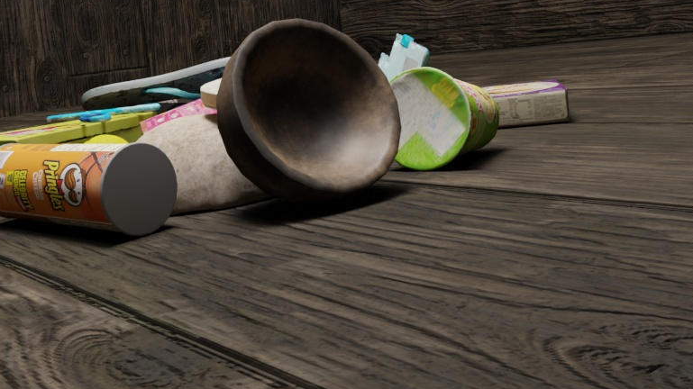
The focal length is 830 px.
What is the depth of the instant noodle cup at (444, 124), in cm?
82.3
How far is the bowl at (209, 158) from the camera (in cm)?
80.8
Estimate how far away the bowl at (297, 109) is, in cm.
71.0
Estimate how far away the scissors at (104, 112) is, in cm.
96.1
